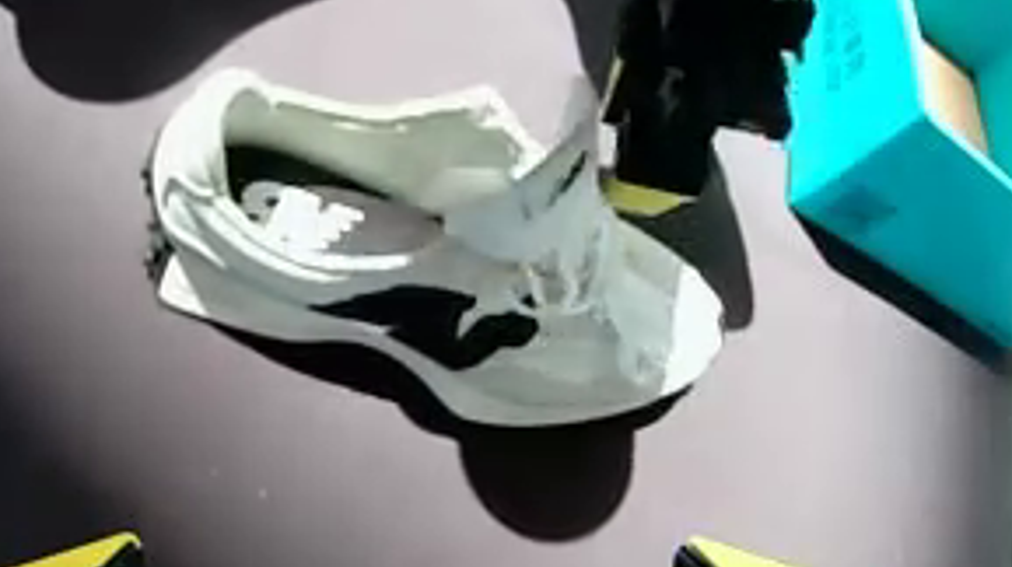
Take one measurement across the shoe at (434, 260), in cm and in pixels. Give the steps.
Physical span ≈ 13.4 cm
Edge pixels: (424, 384), (449, 94)
Span in pixels = √((449 - 424)² + (384 - 94)²) = 291 px
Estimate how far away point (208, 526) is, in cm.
31.4
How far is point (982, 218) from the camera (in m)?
0.40
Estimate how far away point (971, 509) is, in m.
0.44
